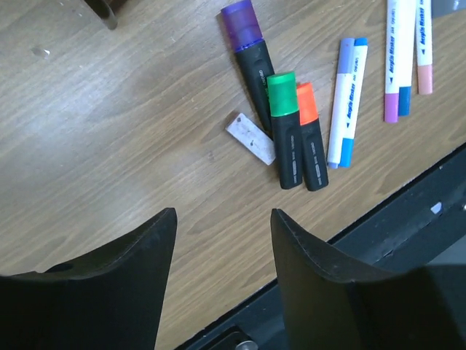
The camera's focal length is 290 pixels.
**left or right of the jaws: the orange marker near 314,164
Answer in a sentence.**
With respect to the fingers, the orange marker near 314,164 is located on the right.

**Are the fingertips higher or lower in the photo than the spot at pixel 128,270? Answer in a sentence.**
In the photo, the fingertips appear higher than the spot at pixel 128,270.

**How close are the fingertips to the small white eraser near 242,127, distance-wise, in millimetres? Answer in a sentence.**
Right now, the small white eraser near 242,127 is 121 millimetres from the gripper tips.

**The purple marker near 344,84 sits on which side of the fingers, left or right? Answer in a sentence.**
For alignment with the purple marker near 344,84, the direction of travel is right.

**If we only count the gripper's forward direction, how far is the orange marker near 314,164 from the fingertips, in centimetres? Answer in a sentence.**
Along the gripper's pointing direction, the orange marker near 314,164 lies ahead of the fingertips by 10.9 centimetres.

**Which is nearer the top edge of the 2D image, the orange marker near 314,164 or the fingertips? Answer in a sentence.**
The orange marker near 314,164 is closer to the top edge than the fingertips.

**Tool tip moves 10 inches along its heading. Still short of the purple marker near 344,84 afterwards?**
No

